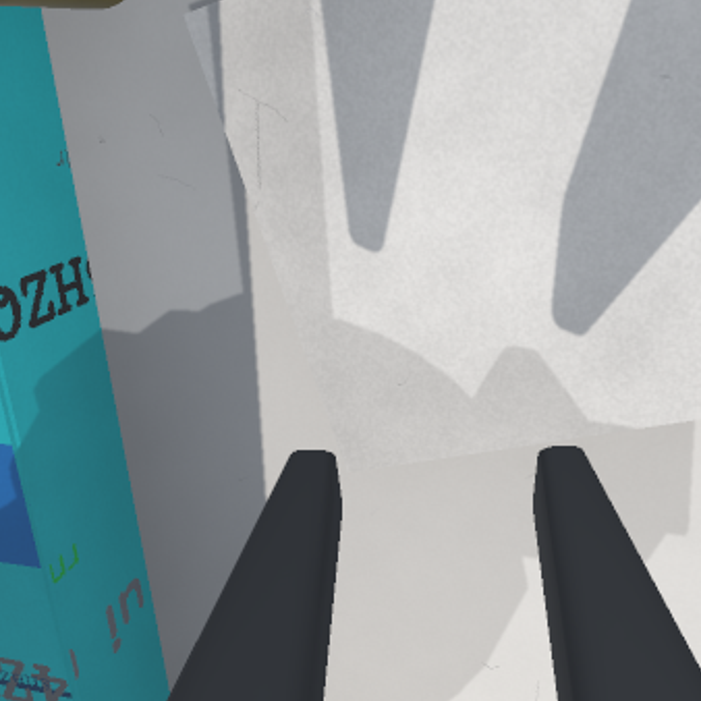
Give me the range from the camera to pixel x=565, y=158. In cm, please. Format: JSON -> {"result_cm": 11.5}
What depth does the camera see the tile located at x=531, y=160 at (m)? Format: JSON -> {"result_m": 0.117}
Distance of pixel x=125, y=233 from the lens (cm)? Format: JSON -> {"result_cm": 15.7}
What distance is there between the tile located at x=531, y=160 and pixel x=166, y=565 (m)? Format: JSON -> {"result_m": 0.124}
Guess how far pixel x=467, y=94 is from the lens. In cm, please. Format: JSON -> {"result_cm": 11.7}
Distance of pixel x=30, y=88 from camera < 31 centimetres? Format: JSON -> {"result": true}
